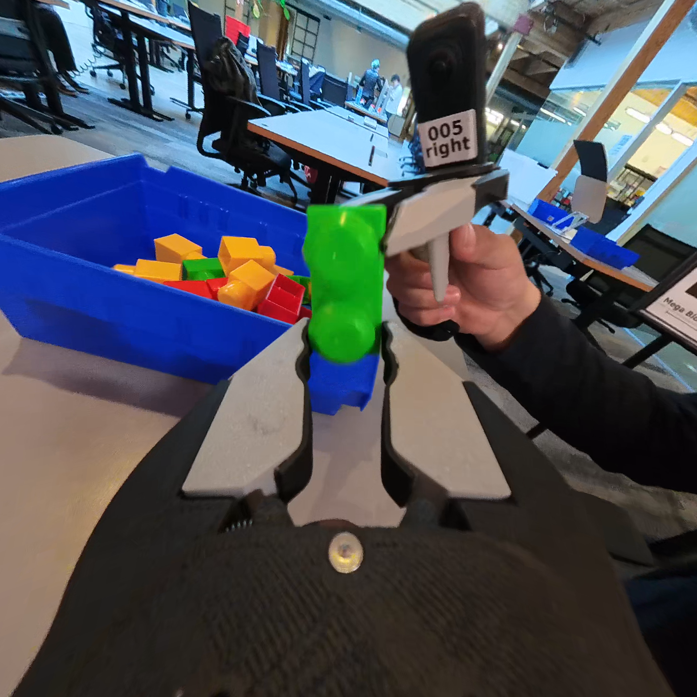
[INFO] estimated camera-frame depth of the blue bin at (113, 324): 211 millimeters.
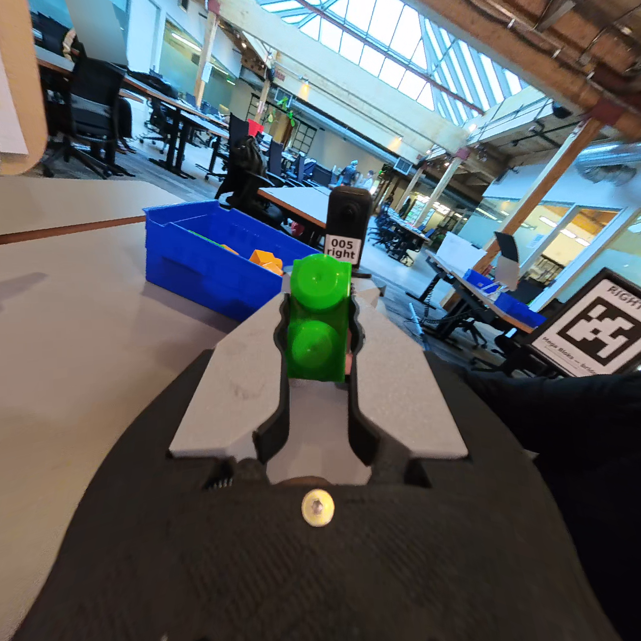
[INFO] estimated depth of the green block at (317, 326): 121 millimeters.
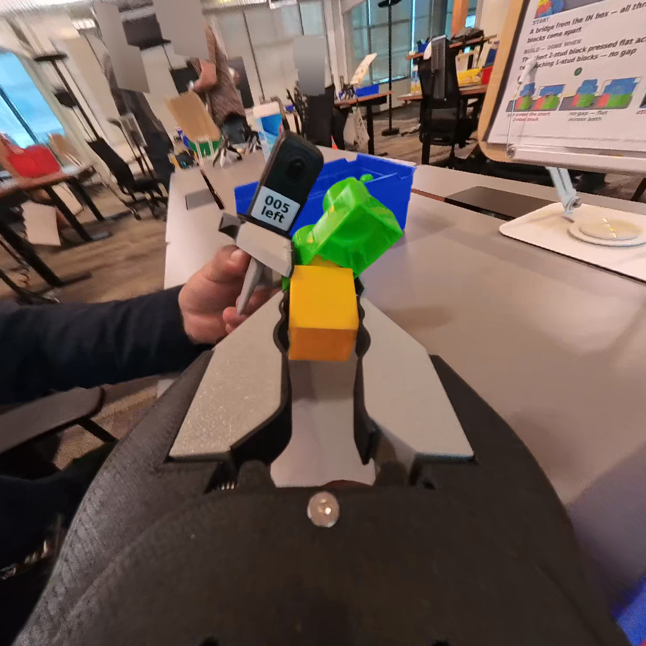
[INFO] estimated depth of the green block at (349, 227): 126 millimeters.
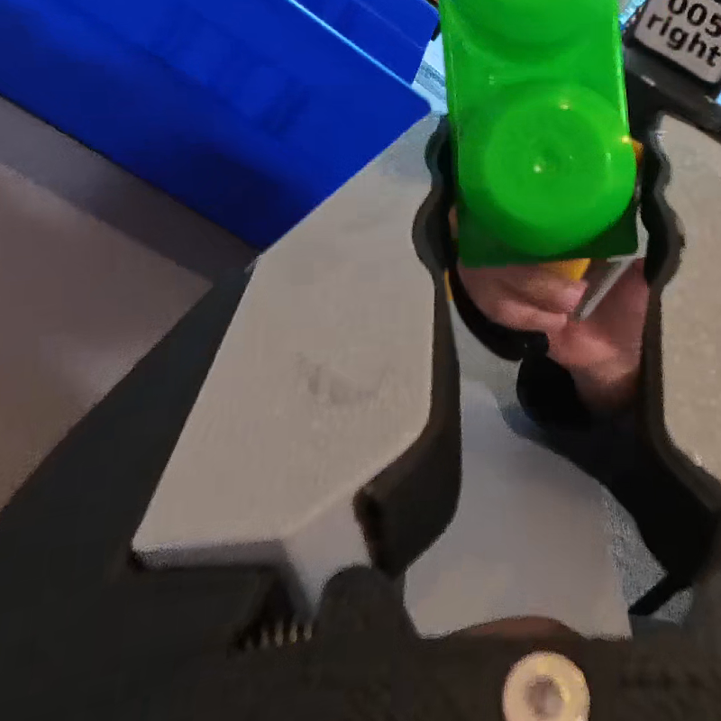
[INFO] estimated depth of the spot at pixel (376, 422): 80 millimeters.
